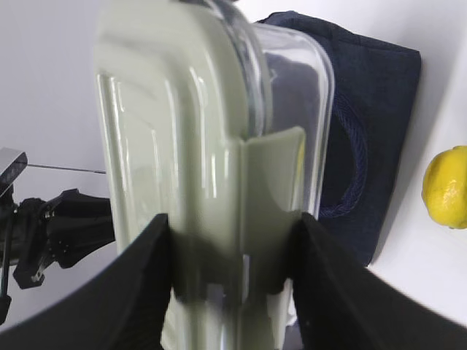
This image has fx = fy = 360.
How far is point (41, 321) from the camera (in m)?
0.063
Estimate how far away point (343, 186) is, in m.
0.343
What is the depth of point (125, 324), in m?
0.064
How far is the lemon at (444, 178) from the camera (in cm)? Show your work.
Physical size ≈ 6.2 cm
Endpoints: (444, 152), (444, 225)
Apparent size = 225 - 152 = 73 px
Distance from the camera = focal length * physical size / apparent size = 360 * 6.2 / 73 = 30.6 cm
